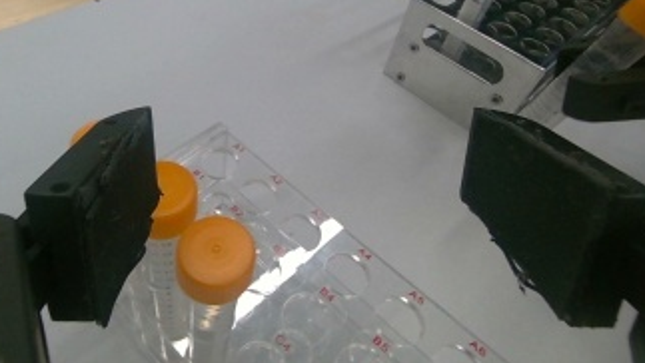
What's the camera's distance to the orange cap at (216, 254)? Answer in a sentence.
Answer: Seen from the camera, the orange cap at (216, 254) lies at a depth of 111 mm.
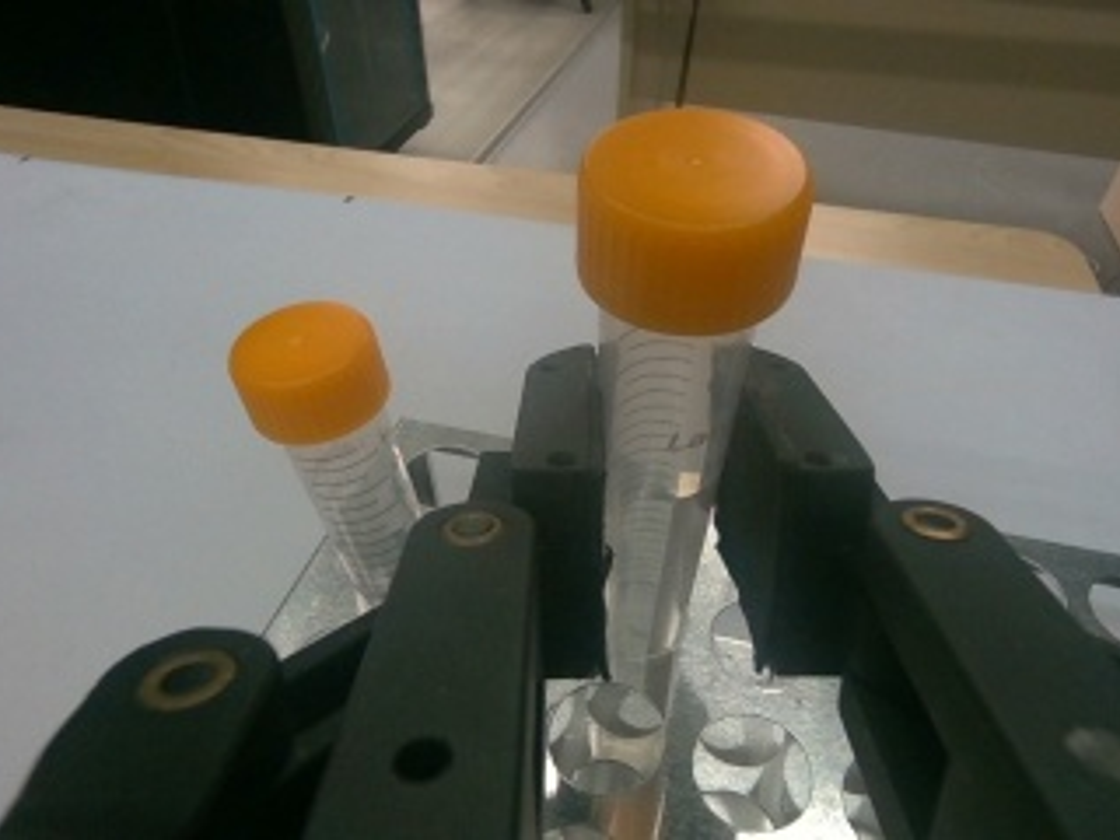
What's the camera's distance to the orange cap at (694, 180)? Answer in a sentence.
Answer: Seen from the camera, the orange cap at (694, 180) lies at a depth of 62 mm.
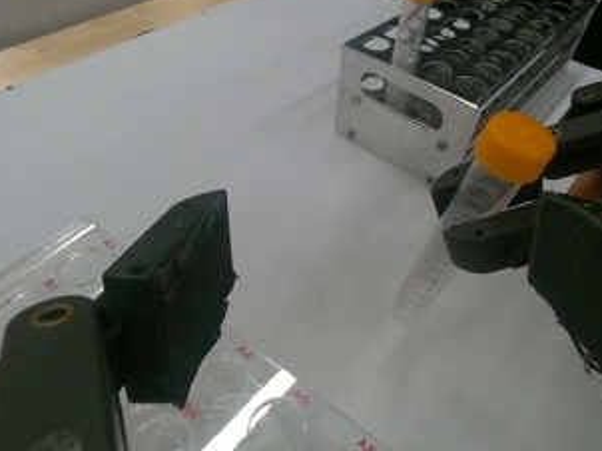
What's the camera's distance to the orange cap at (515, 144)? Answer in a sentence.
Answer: Seen from the camera, the orange cap at (515, 144) lies at a depth of 122 mm.
